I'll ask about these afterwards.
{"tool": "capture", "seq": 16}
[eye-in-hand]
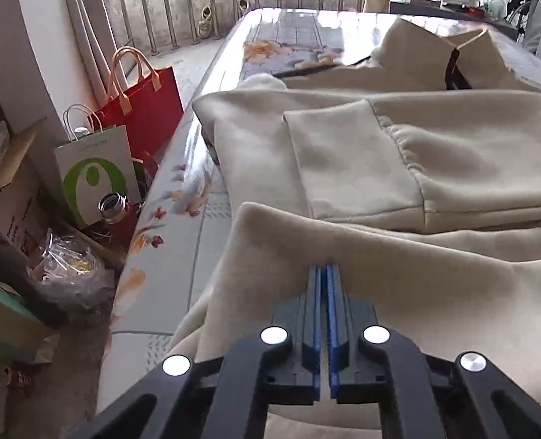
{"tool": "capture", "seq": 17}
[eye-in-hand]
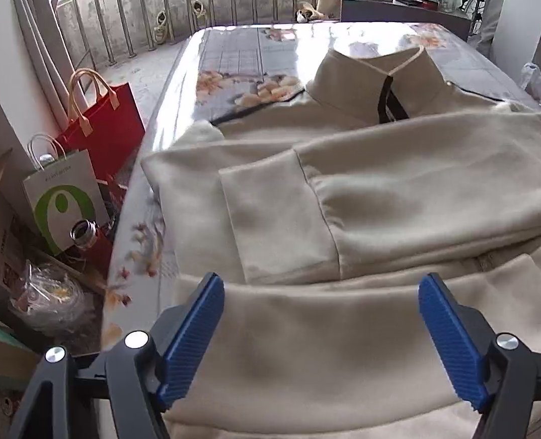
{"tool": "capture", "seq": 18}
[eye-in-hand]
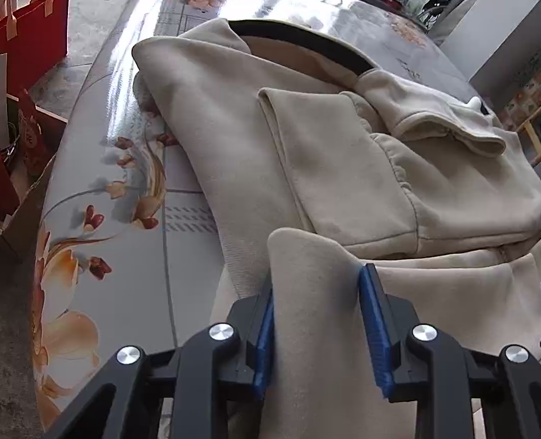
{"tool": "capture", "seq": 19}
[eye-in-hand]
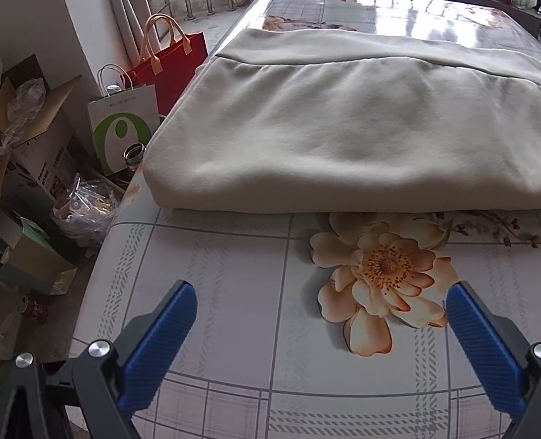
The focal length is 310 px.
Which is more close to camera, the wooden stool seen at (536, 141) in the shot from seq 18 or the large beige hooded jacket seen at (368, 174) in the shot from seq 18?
large beige hooded jacket
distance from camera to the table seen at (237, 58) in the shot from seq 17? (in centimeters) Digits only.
44.7
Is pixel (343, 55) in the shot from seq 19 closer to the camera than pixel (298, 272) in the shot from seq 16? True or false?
False
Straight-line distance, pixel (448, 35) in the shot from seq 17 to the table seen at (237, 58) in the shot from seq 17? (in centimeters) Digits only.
45.7
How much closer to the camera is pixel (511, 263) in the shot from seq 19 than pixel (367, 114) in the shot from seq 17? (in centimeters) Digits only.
12.9
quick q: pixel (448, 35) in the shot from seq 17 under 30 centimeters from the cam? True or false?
False
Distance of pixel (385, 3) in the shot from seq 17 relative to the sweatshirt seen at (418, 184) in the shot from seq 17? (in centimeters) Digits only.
109.6
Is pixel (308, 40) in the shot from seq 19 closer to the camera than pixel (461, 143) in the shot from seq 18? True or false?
False
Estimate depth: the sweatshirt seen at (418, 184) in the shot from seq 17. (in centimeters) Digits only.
21.7
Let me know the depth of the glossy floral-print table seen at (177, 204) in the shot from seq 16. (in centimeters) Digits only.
20.3
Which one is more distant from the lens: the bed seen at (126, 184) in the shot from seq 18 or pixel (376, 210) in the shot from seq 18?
pixel (376, 210) in the shot from seq 18
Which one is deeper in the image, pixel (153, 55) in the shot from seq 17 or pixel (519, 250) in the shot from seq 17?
pixel (153, 55) in the shot from seq 17
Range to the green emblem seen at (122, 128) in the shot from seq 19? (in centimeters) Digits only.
82.2
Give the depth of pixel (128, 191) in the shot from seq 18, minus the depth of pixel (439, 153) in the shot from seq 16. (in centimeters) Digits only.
-4.1
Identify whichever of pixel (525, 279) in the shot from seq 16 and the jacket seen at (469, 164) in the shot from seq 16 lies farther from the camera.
jacket seen at (469, 164) in the shot from seq 16
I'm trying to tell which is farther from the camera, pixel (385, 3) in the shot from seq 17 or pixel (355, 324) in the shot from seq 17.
pixel (385, 3) in the shot from seq 17
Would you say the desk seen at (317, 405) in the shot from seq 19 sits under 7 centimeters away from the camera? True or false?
False
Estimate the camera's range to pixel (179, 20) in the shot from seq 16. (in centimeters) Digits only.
172.2
